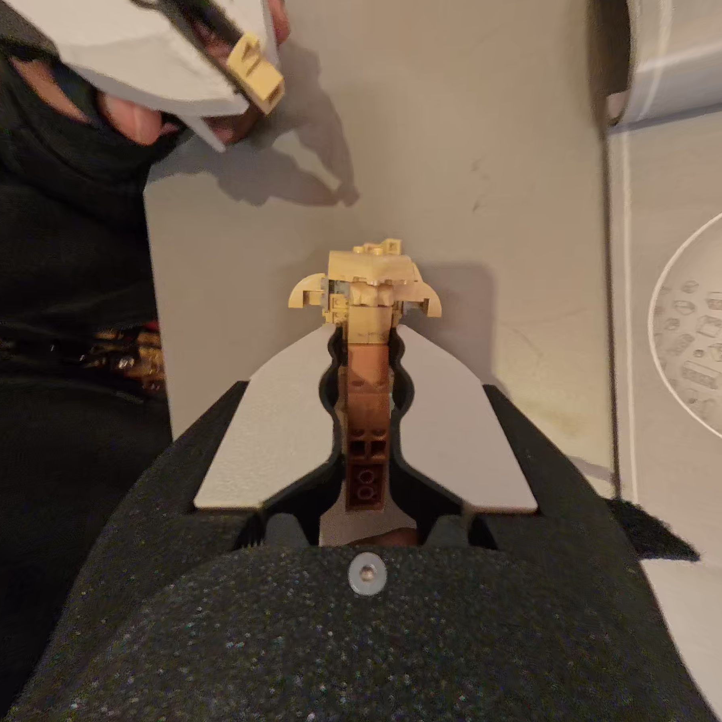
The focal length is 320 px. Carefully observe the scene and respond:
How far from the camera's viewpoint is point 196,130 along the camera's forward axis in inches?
4.94

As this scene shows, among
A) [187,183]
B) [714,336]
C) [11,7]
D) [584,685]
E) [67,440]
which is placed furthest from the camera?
[187,183]

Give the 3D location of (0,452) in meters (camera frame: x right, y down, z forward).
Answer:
(-0.190, 0.048, 0.175)

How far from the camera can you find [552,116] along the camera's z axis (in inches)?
5.81

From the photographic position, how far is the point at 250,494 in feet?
0.216

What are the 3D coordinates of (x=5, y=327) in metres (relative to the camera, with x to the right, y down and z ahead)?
(-0.203, -0.019, 0.187)

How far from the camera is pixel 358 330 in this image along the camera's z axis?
12.3cm

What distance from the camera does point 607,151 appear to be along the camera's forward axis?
14.0 centimetres

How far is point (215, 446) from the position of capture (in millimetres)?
76

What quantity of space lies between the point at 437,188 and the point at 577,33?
3.51 inches

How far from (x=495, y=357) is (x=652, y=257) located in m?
0.074

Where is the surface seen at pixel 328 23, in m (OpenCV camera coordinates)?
(-0.019, -0.204, 0.190)

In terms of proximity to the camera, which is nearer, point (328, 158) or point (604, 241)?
point (604, 241)

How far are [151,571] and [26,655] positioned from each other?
0.688 feet

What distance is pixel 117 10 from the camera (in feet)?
0.279

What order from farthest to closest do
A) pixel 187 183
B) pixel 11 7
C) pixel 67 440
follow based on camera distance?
pixel 187 183 > pixel 67 440 > pixel 11 7

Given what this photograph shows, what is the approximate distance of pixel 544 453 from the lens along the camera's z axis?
2.92 inches

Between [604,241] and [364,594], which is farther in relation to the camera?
[604,241]

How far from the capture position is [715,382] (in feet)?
0.409

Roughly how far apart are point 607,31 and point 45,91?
0.263m

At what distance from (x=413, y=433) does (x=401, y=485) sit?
0.012 meters

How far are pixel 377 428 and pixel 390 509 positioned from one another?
7.1 centimetres

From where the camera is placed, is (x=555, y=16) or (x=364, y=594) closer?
(x=364, y=594)
